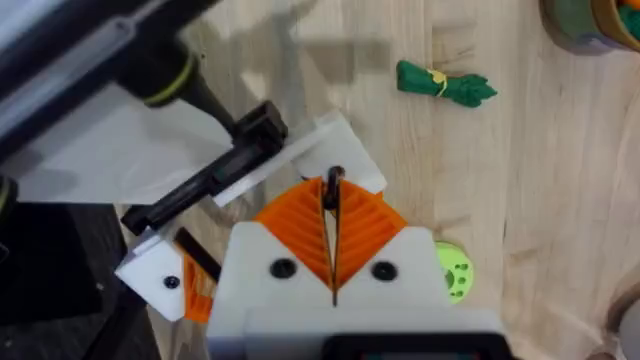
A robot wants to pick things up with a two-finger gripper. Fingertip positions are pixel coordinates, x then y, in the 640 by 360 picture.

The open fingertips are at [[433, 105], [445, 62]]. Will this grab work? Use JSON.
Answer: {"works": true}

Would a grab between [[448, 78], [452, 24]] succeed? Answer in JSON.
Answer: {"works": false, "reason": "finger_hits_object"}

